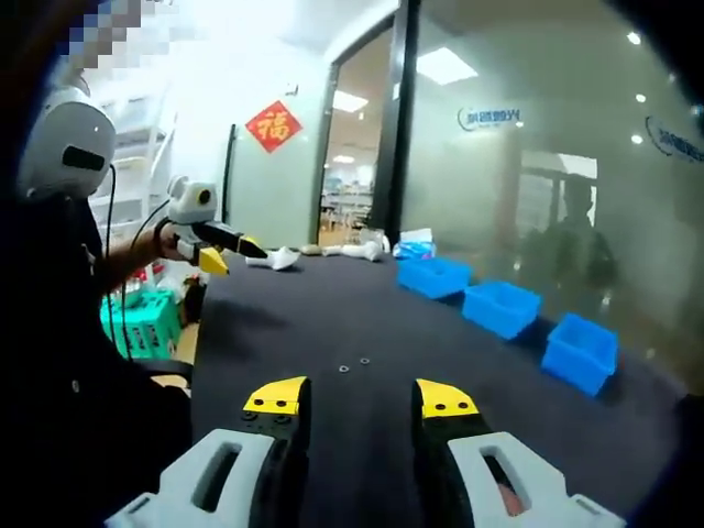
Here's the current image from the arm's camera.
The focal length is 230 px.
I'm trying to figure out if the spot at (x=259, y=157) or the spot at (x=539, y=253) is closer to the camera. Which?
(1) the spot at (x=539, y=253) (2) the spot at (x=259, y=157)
1
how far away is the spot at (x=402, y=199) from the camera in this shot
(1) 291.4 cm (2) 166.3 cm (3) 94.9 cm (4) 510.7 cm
3
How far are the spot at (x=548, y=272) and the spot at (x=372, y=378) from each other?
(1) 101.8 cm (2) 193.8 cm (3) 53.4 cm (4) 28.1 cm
3
